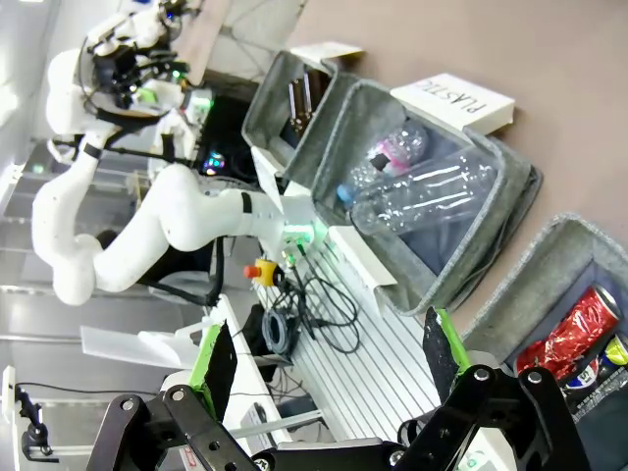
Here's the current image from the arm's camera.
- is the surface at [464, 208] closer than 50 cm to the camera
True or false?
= true
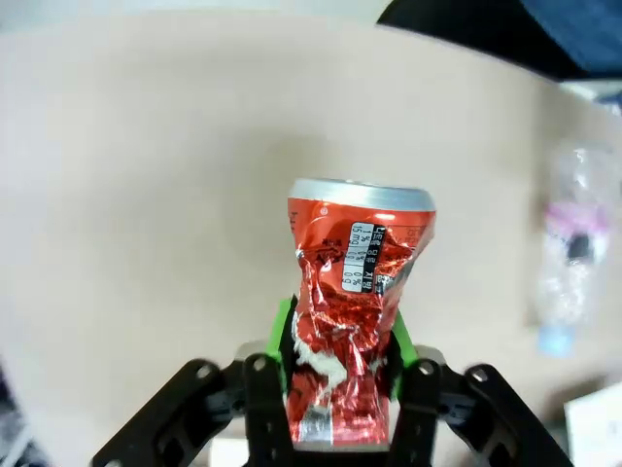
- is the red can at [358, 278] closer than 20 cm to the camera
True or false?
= true
